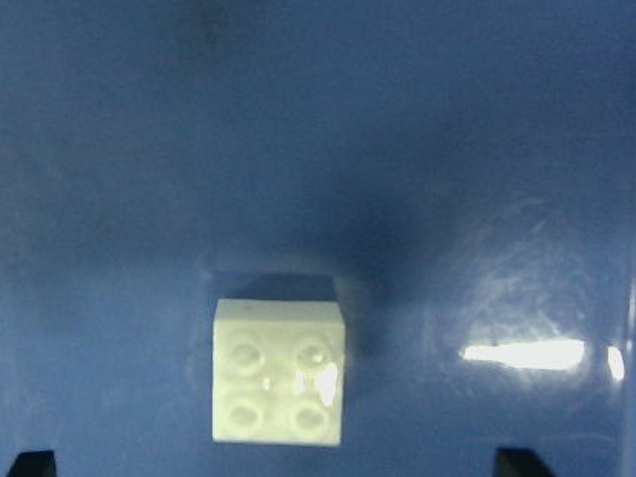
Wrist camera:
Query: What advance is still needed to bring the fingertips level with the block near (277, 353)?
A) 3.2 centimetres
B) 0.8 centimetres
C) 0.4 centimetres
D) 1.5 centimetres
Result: A)
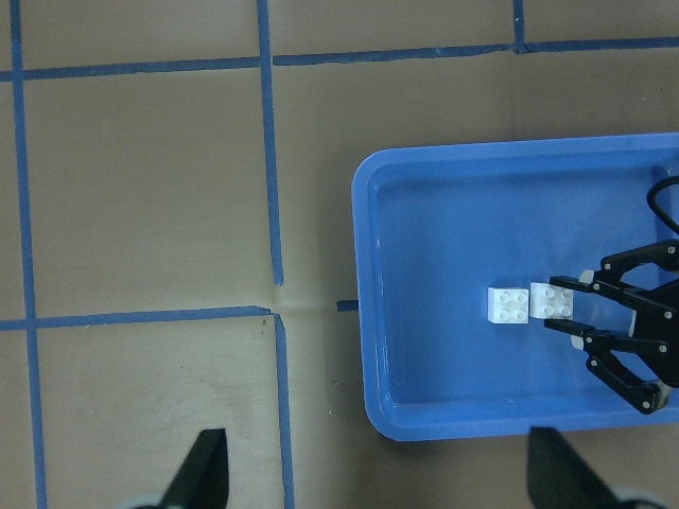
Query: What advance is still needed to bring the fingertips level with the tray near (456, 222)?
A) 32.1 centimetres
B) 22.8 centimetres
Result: A)
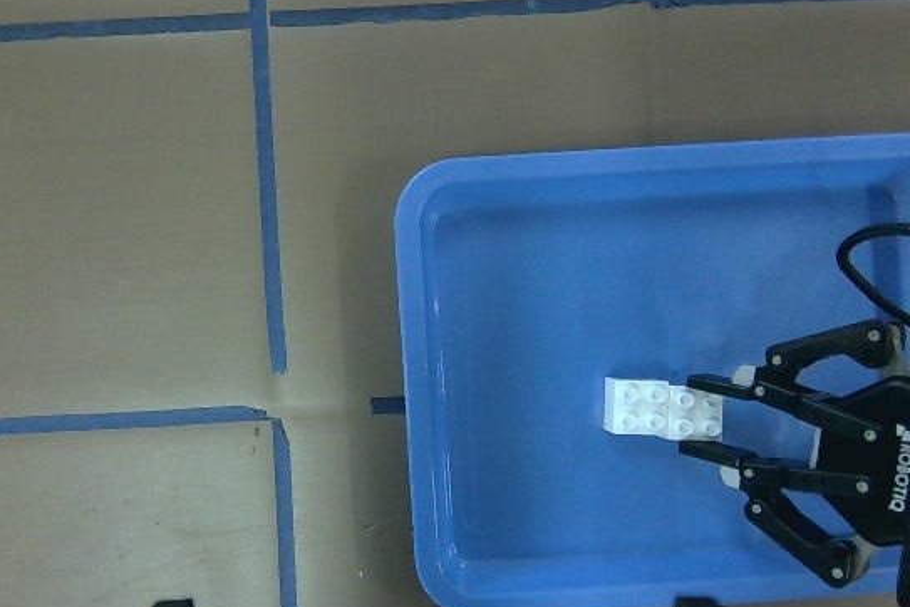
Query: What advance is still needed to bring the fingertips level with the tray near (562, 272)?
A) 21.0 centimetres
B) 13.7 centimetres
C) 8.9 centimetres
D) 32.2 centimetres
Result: D)
